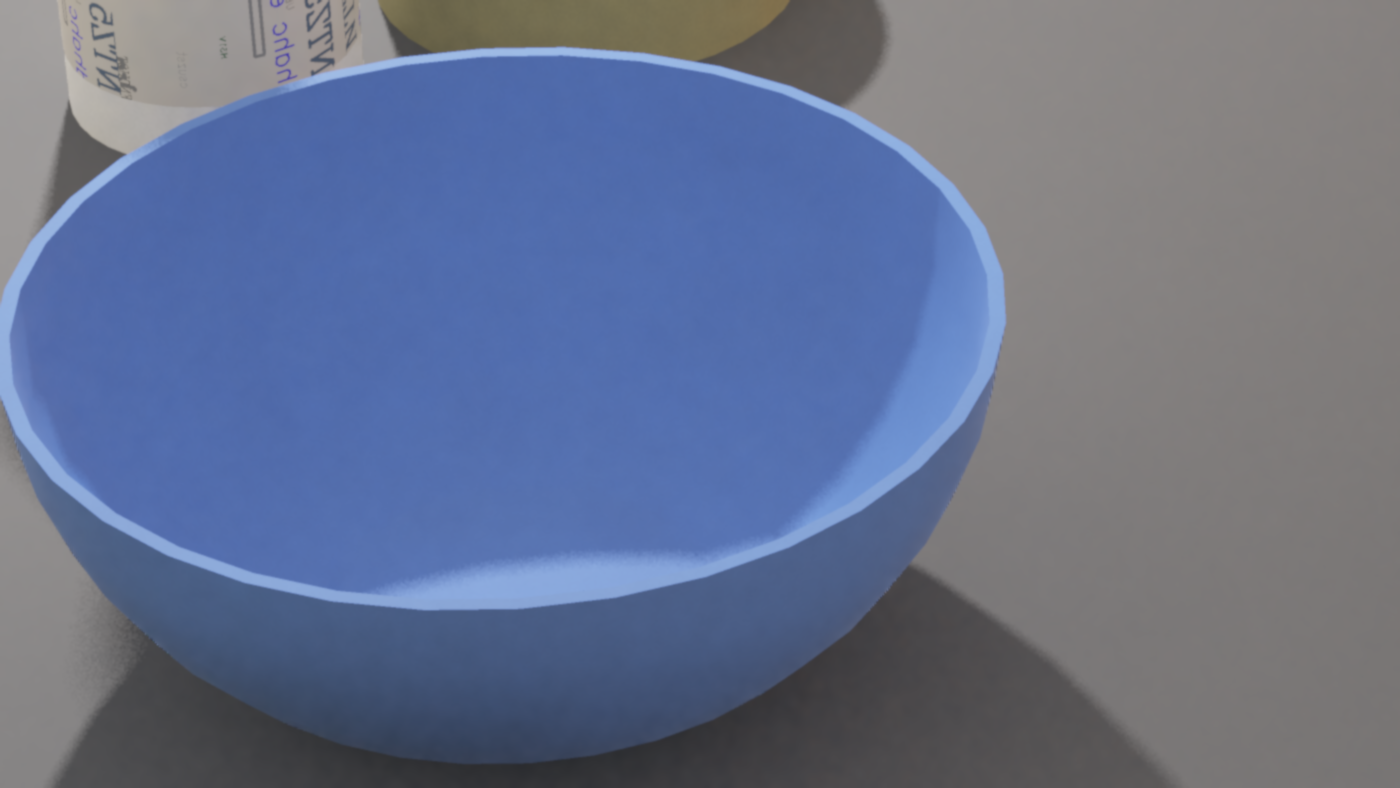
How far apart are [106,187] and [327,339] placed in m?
0.06

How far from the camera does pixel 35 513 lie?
1008mm

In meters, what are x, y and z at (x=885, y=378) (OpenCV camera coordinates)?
(0.036, -0.003, 0.979)

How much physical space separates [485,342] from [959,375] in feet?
0.38

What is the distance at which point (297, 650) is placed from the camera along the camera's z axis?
0.87 meters

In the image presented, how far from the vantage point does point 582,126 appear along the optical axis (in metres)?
1.01

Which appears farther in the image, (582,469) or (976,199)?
(976,199)

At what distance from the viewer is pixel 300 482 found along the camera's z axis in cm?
99.7

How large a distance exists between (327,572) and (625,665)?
0.13 metres

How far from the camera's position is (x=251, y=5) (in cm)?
109.6

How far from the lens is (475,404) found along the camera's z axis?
1015 millimetres

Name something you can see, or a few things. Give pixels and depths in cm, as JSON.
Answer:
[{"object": "bowl", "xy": [503, 392], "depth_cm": 101.6}]

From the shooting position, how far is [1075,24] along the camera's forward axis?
45.51 inches

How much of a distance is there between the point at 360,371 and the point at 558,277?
0.04 metres

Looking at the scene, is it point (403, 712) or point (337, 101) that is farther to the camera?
point (337, 101)

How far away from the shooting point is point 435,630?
33.85 inches

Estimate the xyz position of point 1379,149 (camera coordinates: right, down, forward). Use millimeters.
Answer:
(151, -54, 1107)

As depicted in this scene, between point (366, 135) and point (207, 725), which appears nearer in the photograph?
point (207, 725)
